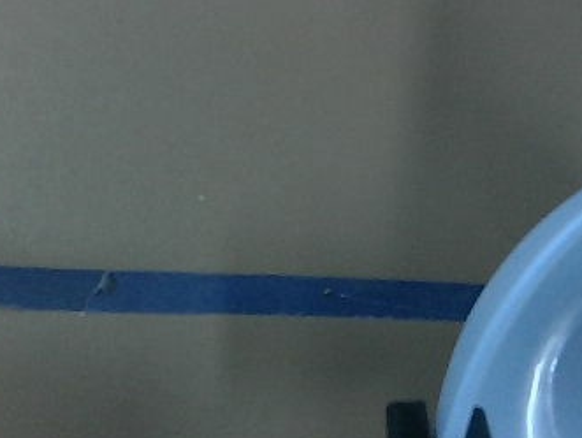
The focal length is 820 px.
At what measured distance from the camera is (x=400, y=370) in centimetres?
21.9

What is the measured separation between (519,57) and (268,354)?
0.337 ft

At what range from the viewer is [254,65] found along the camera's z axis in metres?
0.203

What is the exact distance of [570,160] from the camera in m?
0.219

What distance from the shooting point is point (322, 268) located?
0.698 ft

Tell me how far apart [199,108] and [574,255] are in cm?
9.7

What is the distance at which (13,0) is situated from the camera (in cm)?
19.4

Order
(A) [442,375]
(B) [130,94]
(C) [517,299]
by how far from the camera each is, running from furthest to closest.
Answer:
(A) [442,375] > (B) [130,94] > (C) [517,299]

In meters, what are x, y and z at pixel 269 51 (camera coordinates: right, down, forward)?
(-0.005, -0.042, 0.204)

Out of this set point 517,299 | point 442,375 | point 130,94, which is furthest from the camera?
point 442,375

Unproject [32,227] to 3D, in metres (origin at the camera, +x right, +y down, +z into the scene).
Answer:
(-0.062, 0.002, 0.201)

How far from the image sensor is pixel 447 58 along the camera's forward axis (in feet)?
0.690

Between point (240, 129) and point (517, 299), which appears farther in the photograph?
point (240, 129)

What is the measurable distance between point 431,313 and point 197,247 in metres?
0.065

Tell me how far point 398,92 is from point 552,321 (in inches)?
2.86

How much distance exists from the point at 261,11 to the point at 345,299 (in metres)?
0.077

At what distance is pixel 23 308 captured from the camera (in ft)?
0.667

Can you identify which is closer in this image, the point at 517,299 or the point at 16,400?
the point at 517,299

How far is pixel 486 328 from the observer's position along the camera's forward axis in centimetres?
15.0

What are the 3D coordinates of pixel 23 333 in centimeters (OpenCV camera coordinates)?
(-6.5, 2.8, 20.4)

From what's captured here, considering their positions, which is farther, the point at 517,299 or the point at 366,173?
the point at 366,173

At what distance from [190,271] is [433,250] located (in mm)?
64

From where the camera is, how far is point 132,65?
0.199 metres
